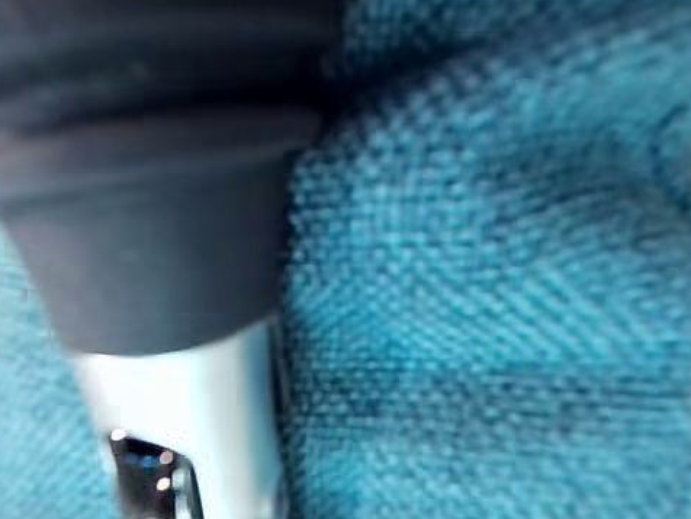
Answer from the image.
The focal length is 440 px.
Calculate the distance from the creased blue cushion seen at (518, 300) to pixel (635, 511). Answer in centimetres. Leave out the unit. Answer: 4.9
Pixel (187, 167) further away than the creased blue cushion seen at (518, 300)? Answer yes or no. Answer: No.
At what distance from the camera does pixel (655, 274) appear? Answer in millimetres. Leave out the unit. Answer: 86
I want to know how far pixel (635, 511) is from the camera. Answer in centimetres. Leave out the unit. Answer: 8.8
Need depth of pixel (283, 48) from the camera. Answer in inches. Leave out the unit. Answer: 2.6
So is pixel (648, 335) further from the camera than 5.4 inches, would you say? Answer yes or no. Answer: No.
